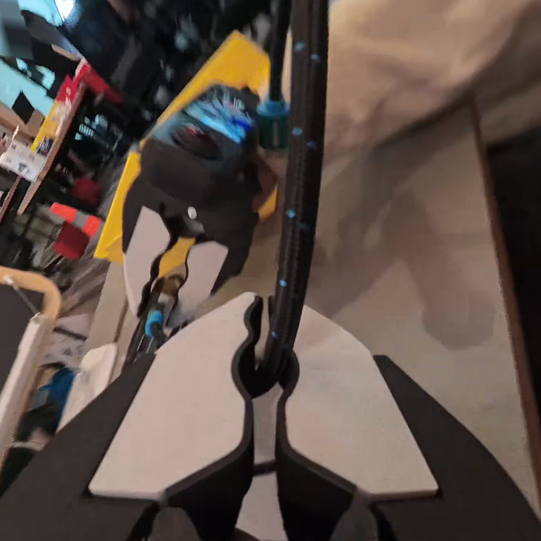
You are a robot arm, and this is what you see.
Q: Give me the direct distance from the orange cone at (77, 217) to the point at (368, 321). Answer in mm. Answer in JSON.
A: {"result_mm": 2084}
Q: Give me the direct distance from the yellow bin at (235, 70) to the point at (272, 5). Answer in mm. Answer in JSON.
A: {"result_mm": 1771}
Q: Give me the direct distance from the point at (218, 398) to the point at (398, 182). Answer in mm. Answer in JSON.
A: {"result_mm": 286}
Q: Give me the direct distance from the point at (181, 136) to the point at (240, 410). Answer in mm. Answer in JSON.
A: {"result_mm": 138}
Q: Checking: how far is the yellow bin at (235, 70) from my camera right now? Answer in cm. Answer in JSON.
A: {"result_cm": 50.6}
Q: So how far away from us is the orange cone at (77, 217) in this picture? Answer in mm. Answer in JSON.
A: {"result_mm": 2002}
